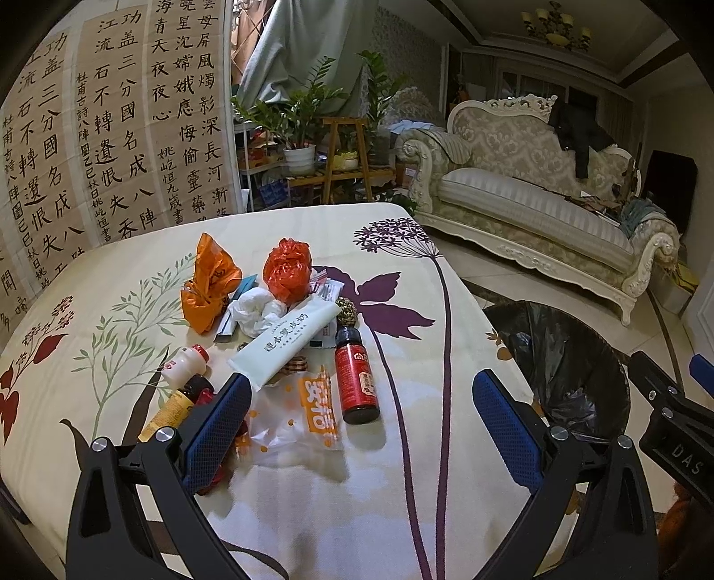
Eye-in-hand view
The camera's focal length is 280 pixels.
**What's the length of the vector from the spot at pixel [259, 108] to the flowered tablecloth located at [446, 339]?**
About 132 cm.

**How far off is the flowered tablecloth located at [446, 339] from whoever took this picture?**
I'd estimate 22 cm.

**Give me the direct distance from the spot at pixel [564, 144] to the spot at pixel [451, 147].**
Around 91 cm, point to point.

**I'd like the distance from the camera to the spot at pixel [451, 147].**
Estimated at 153 cm.

